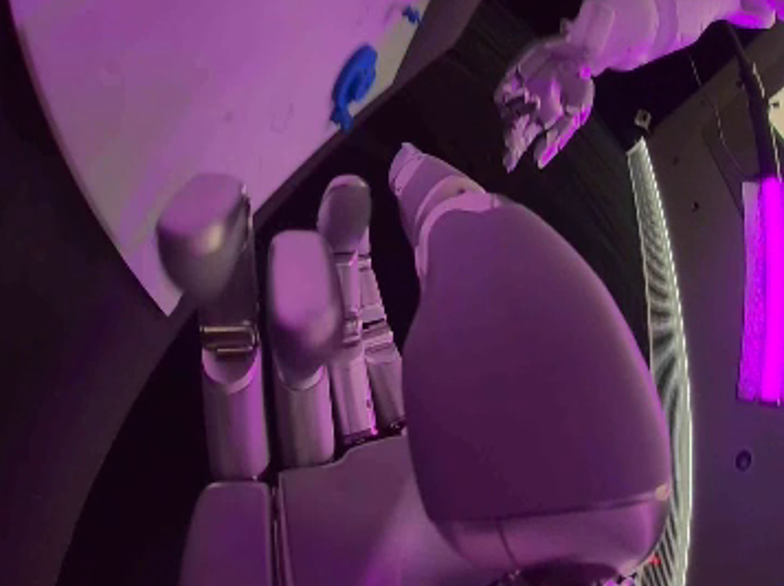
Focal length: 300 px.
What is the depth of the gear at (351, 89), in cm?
28.3
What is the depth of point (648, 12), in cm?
24.4
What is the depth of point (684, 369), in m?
1.223
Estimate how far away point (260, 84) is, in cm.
16.3
